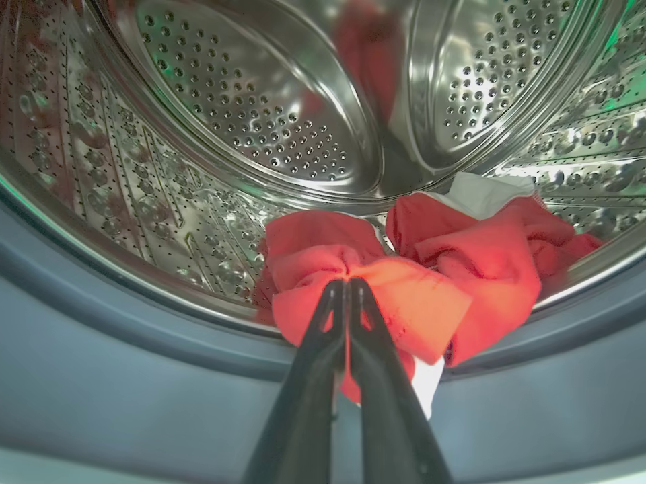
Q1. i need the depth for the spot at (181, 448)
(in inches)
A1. 5.7

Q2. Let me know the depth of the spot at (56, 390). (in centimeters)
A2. 12.4

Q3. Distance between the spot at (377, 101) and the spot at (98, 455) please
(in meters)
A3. 0.358

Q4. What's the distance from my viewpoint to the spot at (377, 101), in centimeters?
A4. 35.2

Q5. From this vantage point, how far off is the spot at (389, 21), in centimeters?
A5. 29.7

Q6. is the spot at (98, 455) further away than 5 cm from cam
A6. yes

